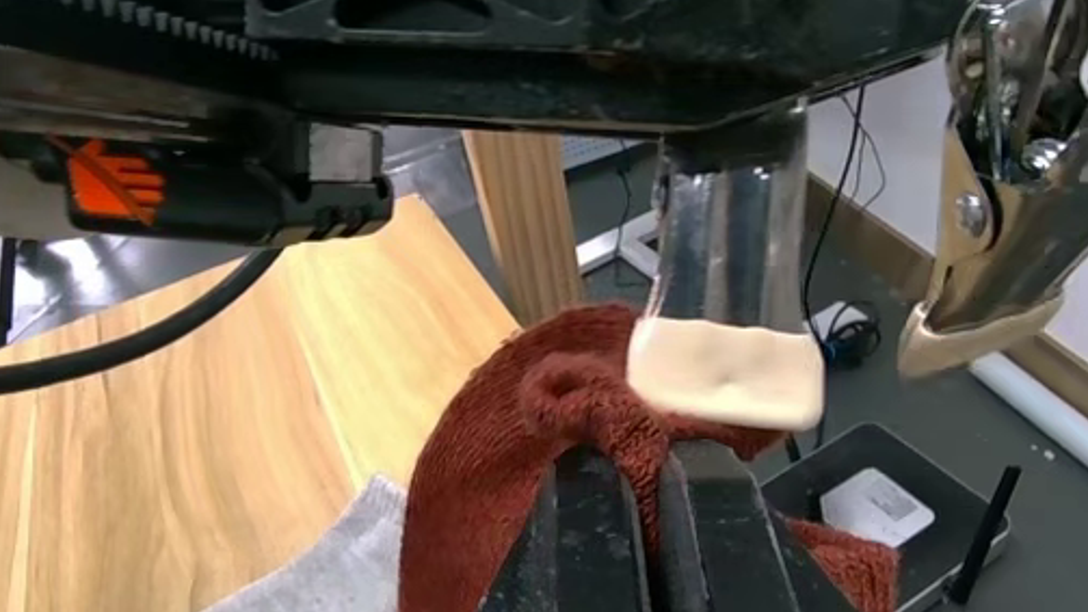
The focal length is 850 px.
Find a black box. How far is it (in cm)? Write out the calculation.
Position in the image: (885, 500)
Edges: (821, 451), (955, 570)
Size in the image = √((955 − 821)² + (570 − 451)²) = 179 px
True size ≈ 22.0 cm
Distance from the camera = focal length × true size / size in the image = 850 × 22.0 / 179 = 104.5 cm
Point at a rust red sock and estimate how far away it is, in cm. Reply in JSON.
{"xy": [518, 476], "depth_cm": 10.5}
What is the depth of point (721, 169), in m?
0.09
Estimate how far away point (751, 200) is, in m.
0.09
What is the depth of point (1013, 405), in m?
1.15
